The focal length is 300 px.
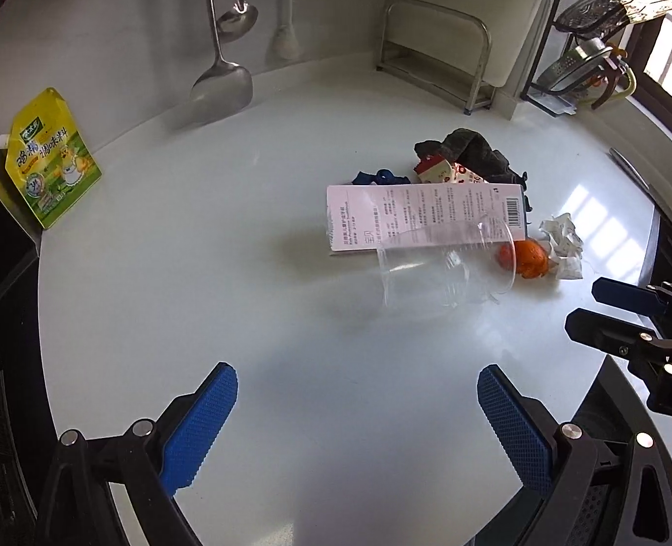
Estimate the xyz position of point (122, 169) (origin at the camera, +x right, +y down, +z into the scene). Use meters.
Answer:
(-0.312, -0.150, 0.337)

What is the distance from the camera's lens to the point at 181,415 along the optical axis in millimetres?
75

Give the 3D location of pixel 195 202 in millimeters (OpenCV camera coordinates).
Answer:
(-152, -76, 293)

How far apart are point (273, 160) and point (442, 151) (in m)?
0.188

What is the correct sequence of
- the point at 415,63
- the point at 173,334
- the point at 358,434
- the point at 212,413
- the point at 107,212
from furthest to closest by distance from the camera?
the point at 415,63 > the point at 107,212 > the point at 173,334 > the point at 358,434 > the point at 212,413

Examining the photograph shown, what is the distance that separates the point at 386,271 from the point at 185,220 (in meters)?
0.207

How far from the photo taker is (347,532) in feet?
0.467

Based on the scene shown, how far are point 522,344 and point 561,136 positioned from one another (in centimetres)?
47.6

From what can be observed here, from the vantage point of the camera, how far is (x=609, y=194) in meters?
0.335

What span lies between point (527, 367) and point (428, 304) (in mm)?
101

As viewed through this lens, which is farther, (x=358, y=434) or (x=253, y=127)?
(x=253, y=127)

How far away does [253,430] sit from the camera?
0.591 feet

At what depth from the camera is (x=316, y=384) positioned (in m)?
0.199

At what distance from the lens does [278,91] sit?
43.0 cm

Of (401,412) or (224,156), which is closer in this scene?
(401,412)

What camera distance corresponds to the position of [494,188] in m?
0.237

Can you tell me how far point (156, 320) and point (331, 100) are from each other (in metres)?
0.387

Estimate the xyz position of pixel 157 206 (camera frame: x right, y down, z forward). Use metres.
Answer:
(-0.204, -0.077, 0.293)

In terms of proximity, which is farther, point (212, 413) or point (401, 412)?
point (401, 412)

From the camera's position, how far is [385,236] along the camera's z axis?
0.772ft

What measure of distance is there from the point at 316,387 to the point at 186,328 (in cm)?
11.4

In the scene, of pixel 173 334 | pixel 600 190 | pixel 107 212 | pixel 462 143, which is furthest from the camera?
pixel 600 190

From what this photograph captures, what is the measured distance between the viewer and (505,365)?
20.3 centimetres
